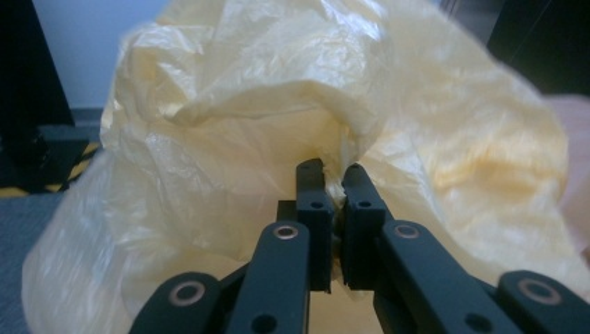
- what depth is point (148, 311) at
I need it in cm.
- It's 5.3 cm away.
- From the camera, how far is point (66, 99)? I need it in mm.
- It's about 1154 mm away.
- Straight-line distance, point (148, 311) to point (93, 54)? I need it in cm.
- I get 159.6 cm.
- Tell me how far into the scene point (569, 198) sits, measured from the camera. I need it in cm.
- Around 35.2 cm.
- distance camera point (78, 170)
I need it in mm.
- Maybe 1172 mm.
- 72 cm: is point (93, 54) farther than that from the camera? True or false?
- true
